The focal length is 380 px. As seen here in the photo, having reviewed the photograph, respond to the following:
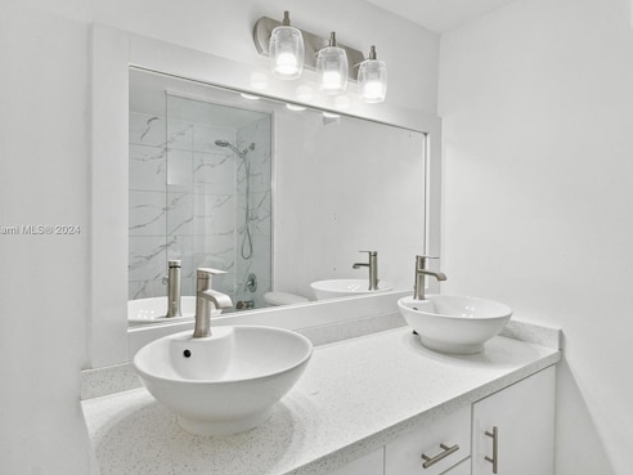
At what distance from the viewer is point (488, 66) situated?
5.92 ft

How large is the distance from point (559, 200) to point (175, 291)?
1534 millimetres

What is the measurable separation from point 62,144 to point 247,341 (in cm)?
77

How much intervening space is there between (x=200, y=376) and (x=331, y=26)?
145 cm

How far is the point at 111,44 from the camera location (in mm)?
1123

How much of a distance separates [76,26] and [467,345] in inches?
64.5

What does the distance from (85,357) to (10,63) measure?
0.83 metres

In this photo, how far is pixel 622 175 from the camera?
54.7 inches

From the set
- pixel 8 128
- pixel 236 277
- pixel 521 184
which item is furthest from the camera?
pixel 521 184

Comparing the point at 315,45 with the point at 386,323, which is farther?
the point at 386,323

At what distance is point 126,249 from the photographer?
3.85ft

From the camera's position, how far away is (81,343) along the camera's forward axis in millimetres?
1131

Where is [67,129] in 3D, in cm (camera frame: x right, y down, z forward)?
(-71, -31, 111)

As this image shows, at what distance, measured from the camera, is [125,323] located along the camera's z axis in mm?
1170

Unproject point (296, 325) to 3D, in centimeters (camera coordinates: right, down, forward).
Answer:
(-8, 34, 152)

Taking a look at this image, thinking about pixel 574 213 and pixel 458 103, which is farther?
pixel 458 103

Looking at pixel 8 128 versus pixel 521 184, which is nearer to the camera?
pixel 8 128

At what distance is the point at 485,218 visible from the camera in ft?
6.04

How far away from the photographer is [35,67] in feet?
3.50

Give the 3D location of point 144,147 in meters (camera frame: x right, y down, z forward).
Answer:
(-0.54, -0.28, 1.22)

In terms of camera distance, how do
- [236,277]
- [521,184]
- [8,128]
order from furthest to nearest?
[521,184]
[236,277]
[8,128]

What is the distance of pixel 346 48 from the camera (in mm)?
1663

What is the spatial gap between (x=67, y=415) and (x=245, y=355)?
20.1 inches
